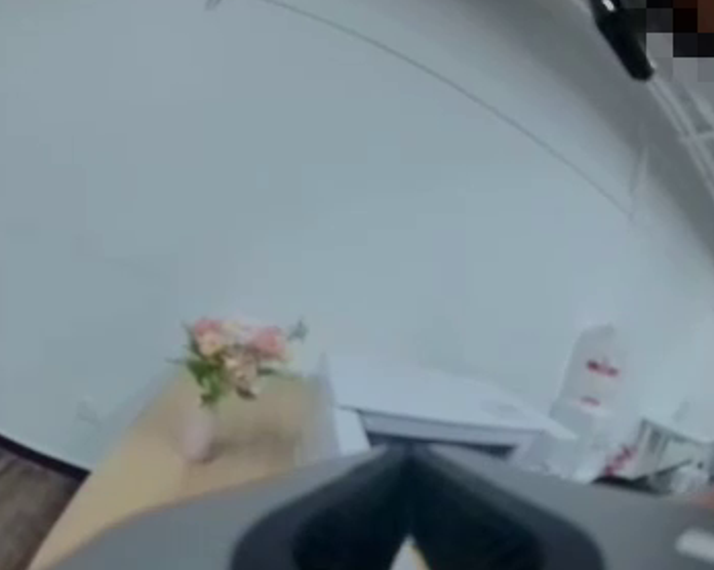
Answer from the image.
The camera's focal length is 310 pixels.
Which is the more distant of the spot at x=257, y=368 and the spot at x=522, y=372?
the spot at x=522, y=372
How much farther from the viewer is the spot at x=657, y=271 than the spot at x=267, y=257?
2.0 ft
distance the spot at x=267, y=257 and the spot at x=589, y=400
5.8 ft
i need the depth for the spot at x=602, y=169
4.9 ft
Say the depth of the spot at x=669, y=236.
5.7 ft
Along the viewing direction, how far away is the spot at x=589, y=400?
4.4 ft
